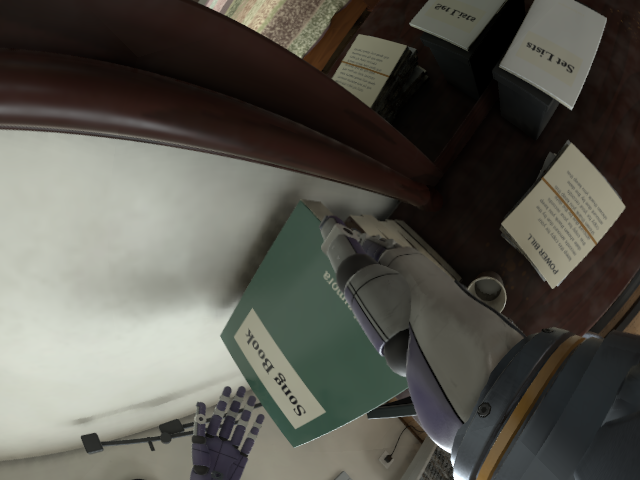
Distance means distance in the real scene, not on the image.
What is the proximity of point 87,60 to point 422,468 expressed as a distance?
1554mm

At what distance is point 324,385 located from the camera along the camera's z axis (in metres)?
0.278

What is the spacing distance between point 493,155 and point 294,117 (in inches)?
16.49

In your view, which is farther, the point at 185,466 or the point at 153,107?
the point at 185,466

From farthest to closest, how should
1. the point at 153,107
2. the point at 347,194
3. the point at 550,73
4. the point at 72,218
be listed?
the point at 347,194 → the point at 550,73 → the point at 72,218 → the point at 153,107

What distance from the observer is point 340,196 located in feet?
1.366

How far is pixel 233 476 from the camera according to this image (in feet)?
0.896

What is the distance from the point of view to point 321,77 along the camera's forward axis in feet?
0.555

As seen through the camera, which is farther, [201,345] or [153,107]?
[201,345]

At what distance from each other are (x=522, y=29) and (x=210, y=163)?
0.448 meters

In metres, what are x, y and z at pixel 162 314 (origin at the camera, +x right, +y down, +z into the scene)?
(-0.228, 0.108, 0.335)

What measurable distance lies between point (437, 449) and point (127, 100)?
1.675 metres

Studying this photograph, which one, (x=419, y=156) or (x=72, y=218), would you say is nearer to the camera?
(x=72, y=218)

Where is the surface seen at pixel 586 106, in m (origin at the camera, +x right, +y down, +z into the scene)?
(0.496, -0.248, 0.279)

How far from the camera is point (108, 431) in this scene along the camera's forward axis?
19.84 inches

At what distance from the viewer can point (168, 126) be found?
0.339ft

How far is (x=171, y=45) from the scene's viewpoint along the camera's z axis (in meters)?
0.096

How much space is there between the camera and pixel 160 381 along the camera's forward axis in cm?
48.2

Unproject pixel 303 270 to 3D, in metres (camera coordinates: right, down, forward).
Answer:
(-0.018, 0.033, 0.293)

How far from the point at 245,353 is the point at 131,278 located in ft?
0.654

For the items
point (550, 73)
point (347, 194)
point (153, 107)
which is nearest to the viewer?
point (153, 107)

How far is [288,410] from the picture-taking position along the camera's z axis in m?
0.318

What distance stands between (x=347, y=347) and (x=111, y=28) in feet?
1.005
